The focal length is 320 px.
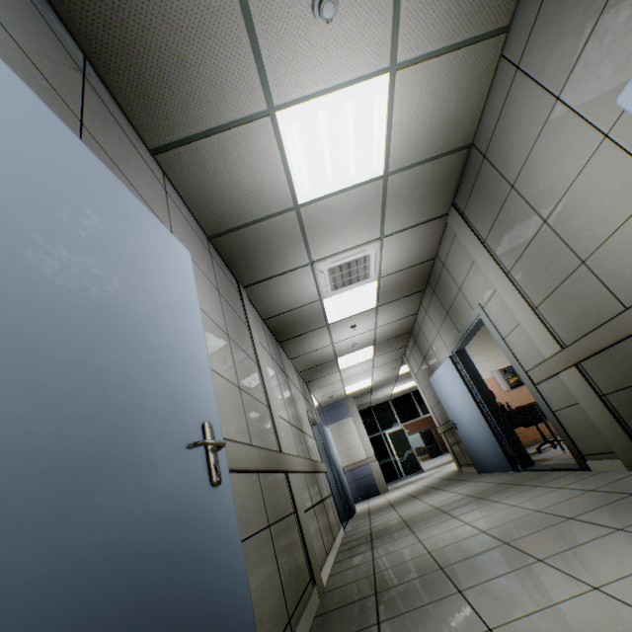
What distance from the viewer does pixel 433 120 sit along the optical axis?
2.98 m

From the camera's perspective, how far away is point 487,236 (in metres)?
3.70

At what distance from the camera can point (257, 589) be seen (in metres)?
1.60

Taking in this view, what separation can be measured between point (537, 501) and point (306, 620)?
2374 millimetres

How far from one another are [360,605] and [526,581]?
109cm

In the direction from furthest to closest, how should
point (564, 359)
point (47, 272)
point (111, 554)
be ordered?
point (564, 359)
point (47, 272)
point (111, 554)

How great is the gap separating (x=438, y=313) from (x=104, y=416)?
19.1ft

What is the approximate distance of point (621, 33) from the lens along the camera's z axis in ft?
6.05

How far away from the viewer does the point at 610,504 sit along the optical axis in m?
2.27

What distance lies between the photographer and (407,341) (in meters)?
8.39

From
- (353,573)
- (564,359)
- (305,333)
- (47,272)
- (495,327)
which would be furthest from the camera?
(305,333)

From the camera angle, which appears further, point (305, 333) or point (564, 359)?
point (305, 333)

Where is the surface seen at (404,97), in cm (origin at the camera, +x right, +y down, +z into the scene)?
(75, -186, 269)

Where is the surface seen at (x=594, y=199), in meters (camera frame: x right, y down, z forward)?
(2.06, -0.86, 2.34)

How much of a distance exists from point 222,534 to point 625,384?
330 cm

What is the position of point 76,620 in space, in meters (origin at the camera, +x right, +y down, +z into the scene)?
(-0.41, 0.52, 0.54)

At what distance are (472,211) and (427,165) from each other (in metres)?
0.87

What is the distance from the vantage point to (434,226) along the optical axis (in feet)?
14.5

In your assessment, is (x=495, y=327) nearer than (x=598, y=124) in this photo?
No

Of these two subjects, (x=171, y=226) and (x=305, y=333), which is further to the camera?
(x=305, y=333)

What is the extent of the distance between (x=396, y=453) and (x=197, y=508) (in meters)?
14.1

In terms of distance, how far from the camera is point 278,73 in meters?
2.25

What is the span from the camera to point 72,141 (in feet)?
3.56
